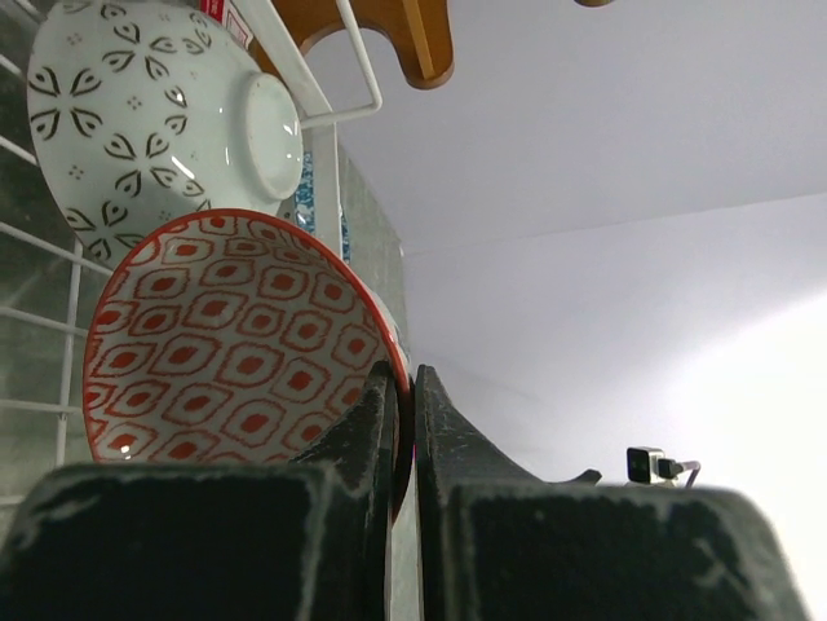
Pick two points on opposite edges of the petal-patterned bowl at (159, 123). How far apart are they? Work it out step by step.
True size: about 7.8 cm
Opposite edges: (36, 151), (267, 74)
Size in the image = sqrt((267 - 36)^2 + (151 - 74)^2) = 243 px
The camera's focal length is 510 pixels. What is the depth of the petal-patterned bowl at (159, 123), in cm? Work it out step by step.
Depth = focal length * true size / size in the image = 510 * 7.8 / 243 = 16.4 cm
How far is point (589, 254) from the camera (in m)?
0.99
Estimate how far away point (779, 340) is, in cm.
88.2
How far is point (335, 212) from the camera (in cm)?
24.5
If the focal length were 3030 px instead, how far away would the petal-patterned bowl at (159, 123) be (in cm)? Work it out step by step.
Depth = focal length * true size / size in the image = 3030 * 7.8 / 243 = 97.3 cm
